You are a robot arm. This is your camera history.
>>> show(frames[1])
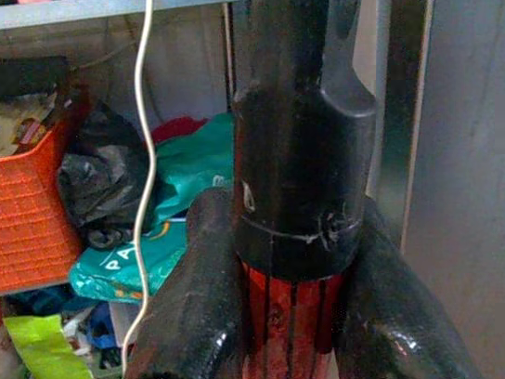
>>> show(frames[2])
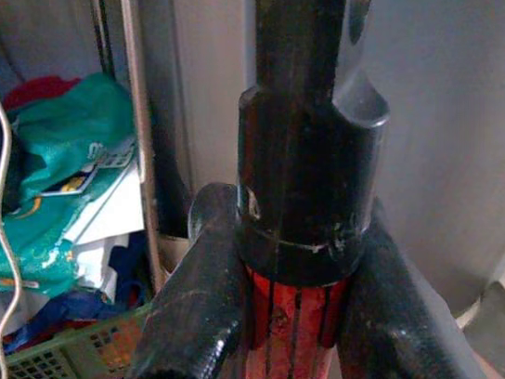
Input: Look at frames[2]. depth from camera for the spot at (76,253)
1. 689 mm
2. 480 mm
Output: 2
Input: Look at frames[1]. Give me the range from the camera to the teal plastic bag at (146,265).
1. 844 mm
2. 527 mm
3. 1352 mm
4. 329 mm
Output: 2
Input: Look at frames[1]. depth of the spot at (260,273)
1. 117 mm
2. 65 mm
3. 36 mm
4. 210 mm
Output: 2
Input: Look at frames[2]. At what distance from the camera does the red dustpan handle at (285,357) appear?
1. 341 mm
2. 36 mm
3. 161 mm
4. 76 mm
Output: 4
